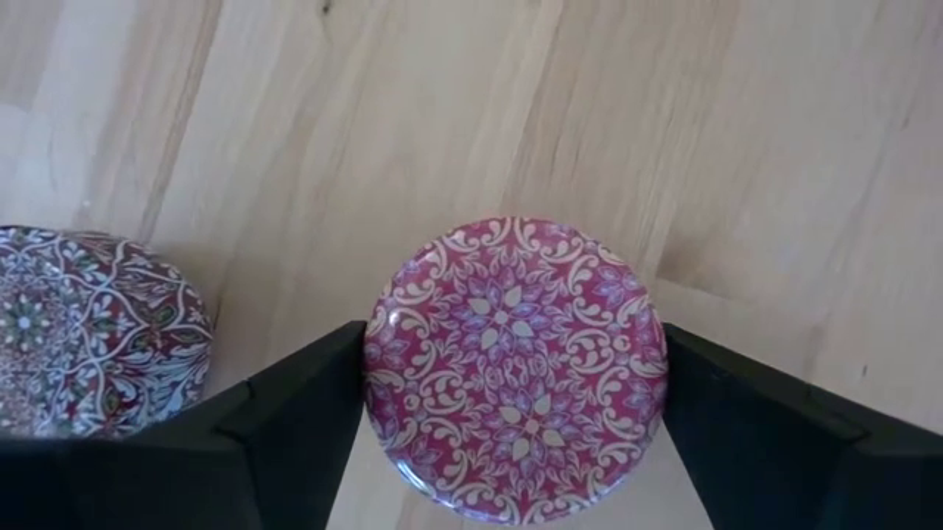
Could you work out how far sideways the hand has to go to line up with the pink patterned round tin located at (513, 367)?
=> Left 0.2 cm.
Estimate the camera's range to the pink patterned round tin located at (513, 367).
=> 9.2 cm.
